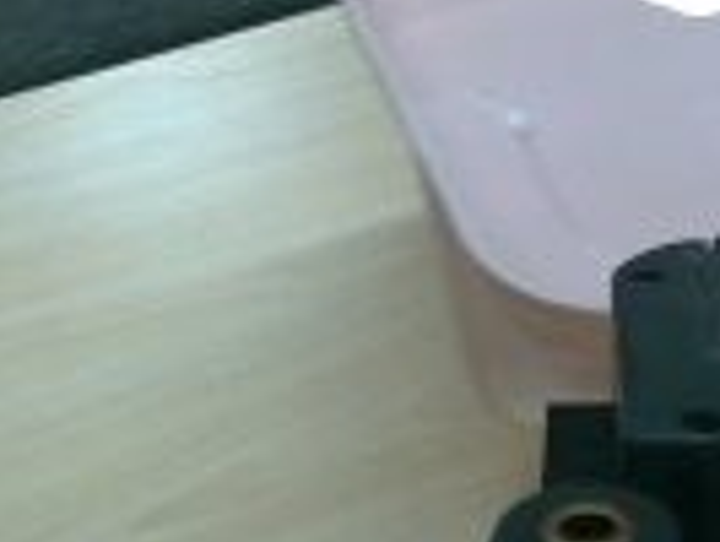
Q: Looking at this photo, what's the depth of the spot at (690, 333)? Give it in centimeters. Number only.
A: 9
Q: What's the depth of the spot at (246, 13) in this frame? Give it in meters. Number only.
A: 1.44
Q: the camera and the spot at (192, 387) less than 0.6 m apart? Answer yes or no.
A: Yes
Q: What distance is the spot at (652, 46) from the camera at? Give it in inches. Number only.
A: 10
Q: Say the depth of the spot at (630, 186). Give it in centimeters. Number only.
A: 23
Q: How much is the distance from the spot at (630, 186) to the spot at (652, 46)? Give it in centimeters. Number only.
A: 5
